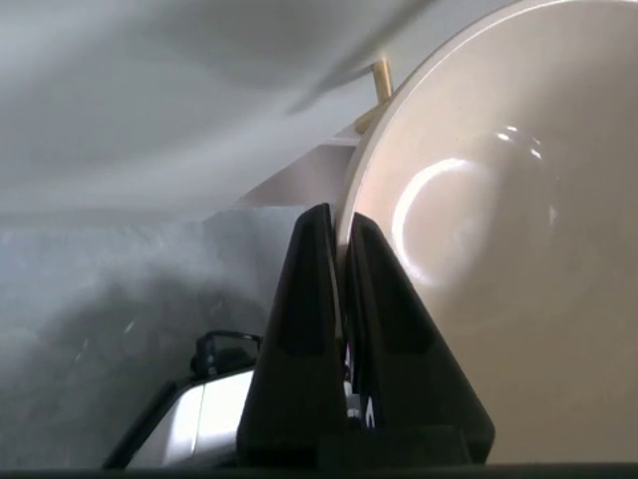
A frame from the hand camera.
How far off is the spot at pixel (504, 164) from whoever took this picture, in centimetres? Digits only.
16.7
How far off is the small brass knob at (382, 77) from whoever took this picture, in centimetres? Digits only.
22.9
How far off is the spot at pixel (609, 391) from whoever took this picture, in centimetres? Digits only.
14.8
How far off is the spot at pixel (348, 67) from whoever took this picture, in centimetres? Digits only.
23.2
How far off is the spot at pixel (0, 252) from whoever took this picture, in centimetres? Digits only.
59.2
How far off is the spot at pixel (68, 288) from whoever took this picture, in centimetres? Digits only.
63.4
